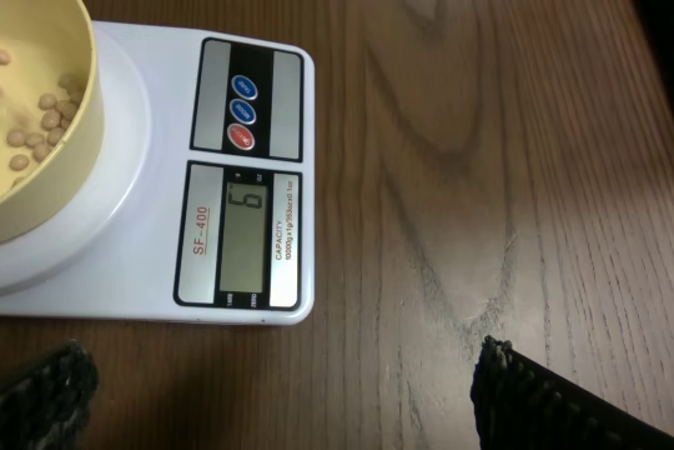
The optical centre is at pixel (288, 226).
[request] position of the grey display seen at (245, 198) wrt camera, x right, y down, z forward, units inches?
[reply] (-0.8, -0.5, 7.6)
